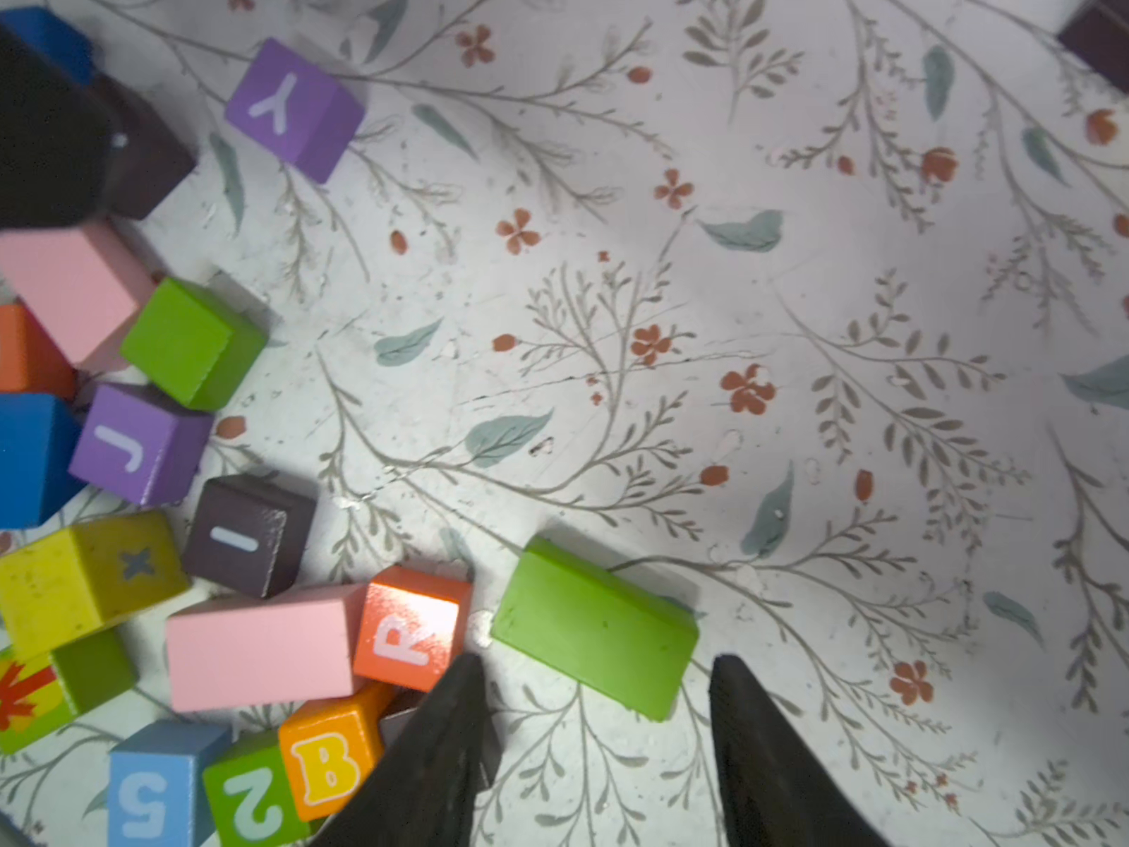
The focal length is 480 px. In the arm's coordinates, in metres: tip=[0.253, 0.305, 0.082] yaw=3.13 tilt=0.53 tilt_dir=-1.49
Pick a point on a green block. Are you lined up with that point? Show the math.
Green block: pixel (610, 633)
Going straight down, the gripper lands at: (607, 604)
Error right in the image ≈ 0.001 m
Error up in the image ≈ -0.008 m
Image right, in the arm's axes = (cos(yaw), sin(yaw)) = (cos(3.13), sin(3.13)) = (-1.000, 0.012)
Image up, in the arm's axes = (-sin(yaw), cos(yaw)) = (-0.012, -1.000)
Move = error right · image right + error up · image up = 0.001 · (-1.000, 0.012) + (-0.008) · (-0.012, -1.000) = (-0.001, 0.008) m
Target = tip + move = (0.253, 0.305) + (-0.001, 0.008) = (0.252, 0.313) m
Distance to move = √((-0.001)² + 0.008²) = 0.008 m
Lined up (within 0.02 m)? 0.008 < 0.02, so yes
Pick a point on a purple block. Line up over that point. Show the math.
Purple block: pixel (294, 110)
Going straight down, the gripper lands at: (607, 604)
Error right in the image ≈ -0.102 m
Error up in the image ≈ 0.146 m
Image right, in the arm's axes = (cos(yaw), sin(yaw)) = (cos(3.13), sin(3.13)) = (-1.000, 0.012)
Image up, in the arm's axes = (-sin(yaw), cos(yaw)) = (-0.012, -1.000)
Move = error right · image right + error up · image up = -0.102 · (-1.000, 0.012) + 0.146 · (-0.012, -1.000) = (0.100, -0.147) m
Target = tip + move = (0.253, 0.305) + (0.100, -0.147) = (0.353, 0.158) m
Distance to move = √(0.100² + (-0.147)²) = 0.178 m
Lined up already (within 0.02 m)? 0.178 ≥ 0.02, so no
